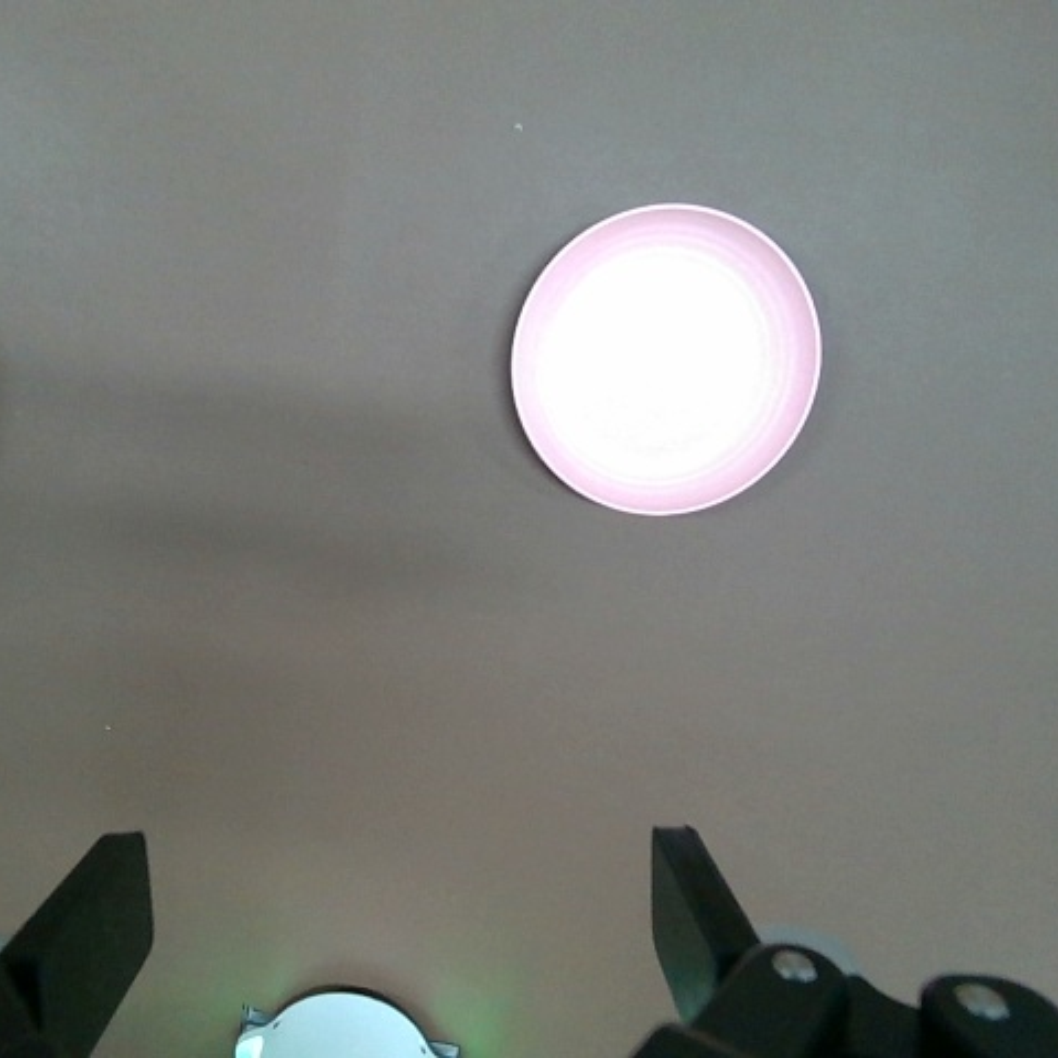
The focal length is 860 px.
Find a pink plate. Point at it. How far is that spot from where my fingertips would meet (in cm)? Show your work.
Where the fingertips would meet: at (401, 843), depth ≈ 16.4 cm
Pink plate: at (664, 358), depth ≈ 56.3 cm
Forward = object depth - fingertip depth = 56.3 - 16.4 = 39.9 cm
Right of the fingertips ≈ 14.8 cm
Down from the fingertips ≈ -17.5 cm
Distance = √(forward² + right² + down²) = √(39.9² + 14.8² + (-17.5)²) = 46.0 cm
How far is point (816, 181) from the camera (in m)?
0.537
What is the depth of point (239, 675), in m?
0.645
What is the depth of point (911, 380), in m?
0.563
